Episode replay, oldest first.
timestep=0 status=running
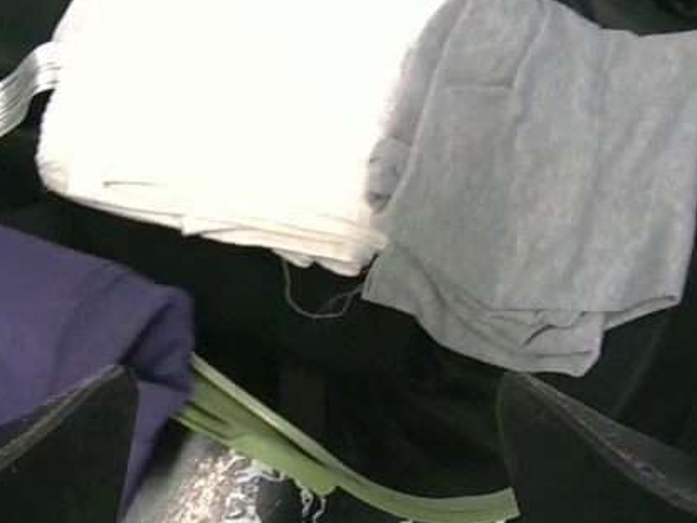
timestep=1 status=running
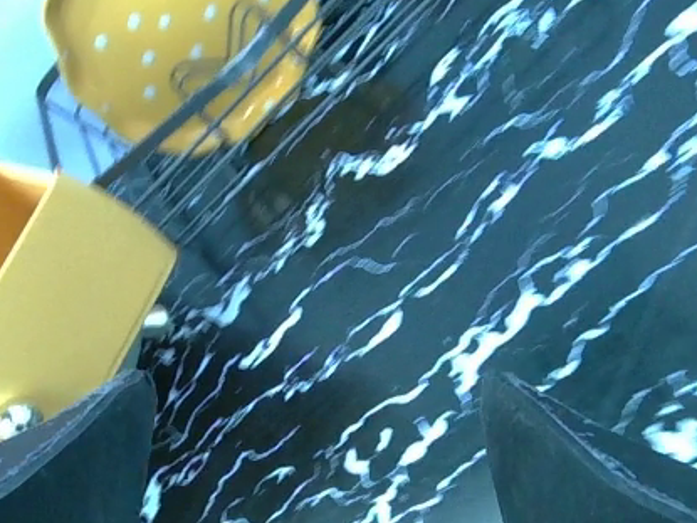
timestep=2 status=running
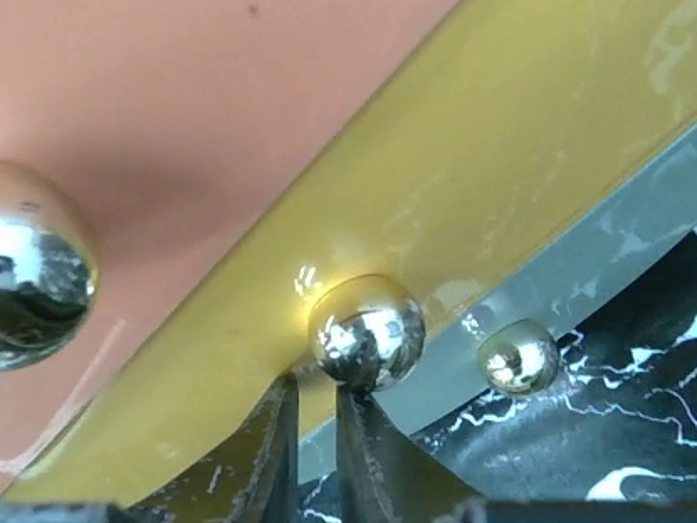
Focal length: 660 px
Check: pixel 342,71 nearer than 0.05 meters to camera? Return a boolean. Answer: false
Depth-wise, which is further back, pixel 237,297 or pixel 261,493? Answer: pixel 237,297
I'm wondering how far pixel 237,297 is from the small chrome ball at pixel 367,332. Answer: 0.025 meters
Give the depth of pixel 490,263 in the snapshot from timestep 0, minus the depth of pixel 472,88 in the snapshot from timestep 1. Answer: -0.075 meters
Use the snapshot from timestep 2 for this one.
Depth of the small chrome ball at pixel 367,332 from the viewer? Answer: 0.122 meters
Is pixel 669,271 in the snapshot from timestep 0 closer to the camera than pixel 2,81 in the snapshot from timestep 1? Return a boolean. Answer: true
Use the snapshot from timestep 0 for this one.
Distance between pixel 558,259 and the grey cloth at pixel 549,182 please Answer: 0.053 meters
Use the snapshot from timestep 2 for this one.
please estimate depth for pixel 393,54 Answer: 0.084 meters
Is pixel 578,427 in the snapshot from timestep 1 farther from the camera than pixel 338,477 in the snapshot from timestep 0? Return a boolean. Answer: false
